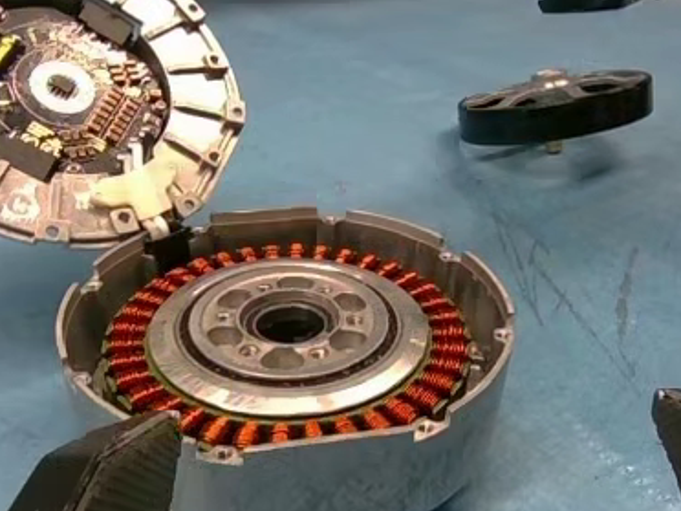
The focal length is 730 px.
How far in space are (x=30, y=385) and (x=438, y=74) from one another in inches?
11.51

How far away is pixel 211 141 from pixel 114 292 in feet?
0.167

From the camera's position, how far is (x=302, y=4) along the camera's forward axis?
52.6 centimetres

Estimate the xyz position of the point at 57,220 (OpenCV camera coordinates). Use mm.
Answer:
(-64, -8, 167)

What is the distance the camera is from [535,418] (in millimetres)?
174

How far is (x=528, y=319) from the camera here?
20.8 centimetres

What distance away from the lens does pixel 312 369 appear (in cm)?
14.4

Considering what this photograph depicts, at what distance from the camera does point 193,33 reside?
8.01 inches

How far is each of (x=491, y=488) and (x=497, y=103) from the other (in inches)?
7.51

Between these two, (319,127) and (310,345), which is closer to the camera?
(310,345)

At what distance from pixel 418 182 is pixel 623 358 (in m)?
0.118

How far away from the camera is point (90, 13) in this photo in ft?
0.633

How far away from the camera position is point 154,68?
0.199m

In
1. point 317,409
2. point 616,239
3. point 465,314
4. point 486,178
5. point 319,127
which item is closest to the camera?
point 317,409

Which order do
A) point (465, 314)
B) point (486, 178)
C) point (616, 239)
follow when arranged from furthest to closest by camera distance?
point (486, 178), point (616, 239), point (465, 314)

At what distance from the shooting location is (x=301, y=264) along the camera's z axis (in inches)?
6.99

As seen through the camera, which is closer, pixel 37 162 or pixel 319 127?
pixel 37 162

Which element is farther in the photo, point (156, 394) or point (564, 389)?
point (564, 389)

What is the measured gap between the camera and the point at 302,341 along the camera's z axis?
0.168m

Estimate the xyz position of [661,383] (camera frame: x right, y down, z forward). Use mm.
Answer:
(84, 34, 185)

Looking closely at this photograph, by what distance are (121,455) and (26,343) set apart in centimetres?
12.8

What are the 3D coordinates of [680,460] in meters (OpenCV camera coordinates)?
(0.047, 0.028, 0.097)
